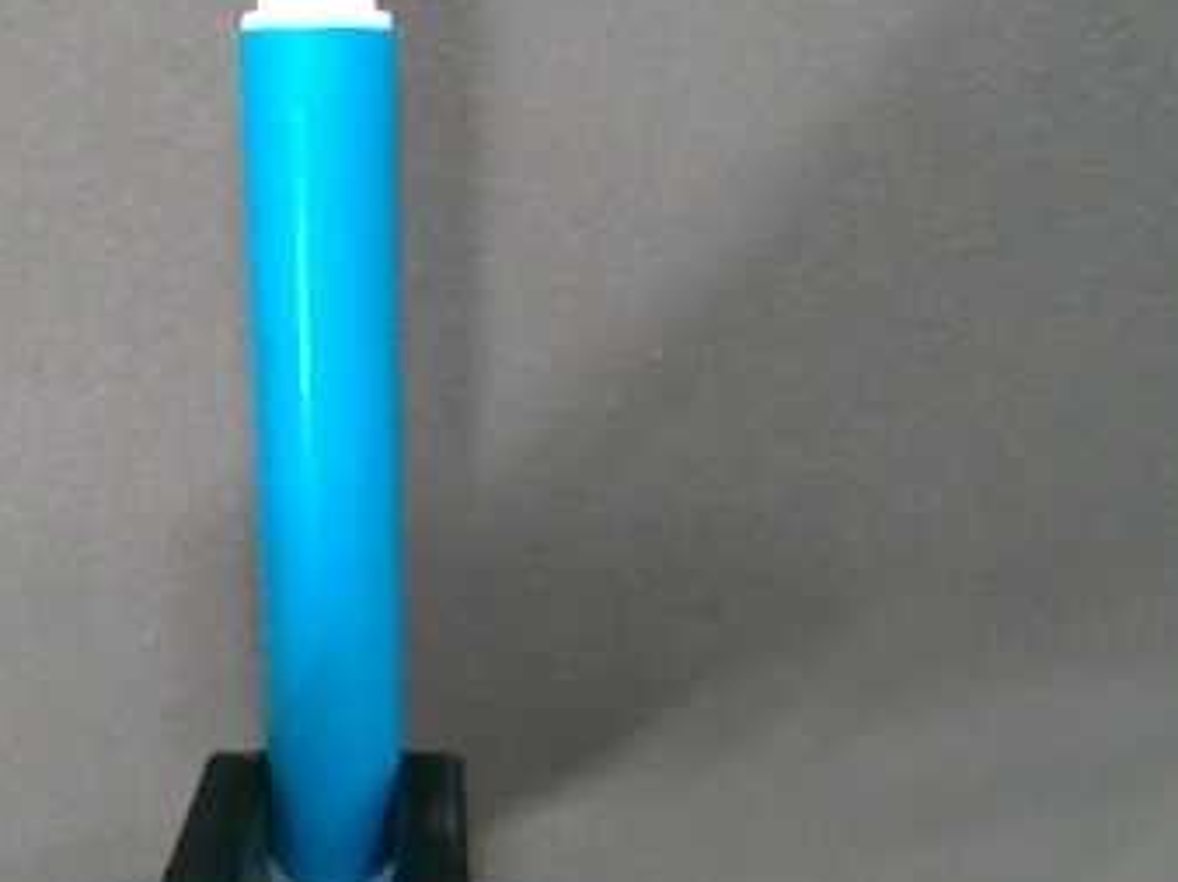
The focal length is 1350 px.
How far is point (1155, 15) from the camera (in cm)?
15.3
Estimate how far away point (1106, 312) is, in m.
0.16
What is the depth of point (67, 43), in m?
0.15
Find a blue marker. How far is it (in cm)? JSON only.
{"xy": [318, 40], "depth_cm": 12.7}
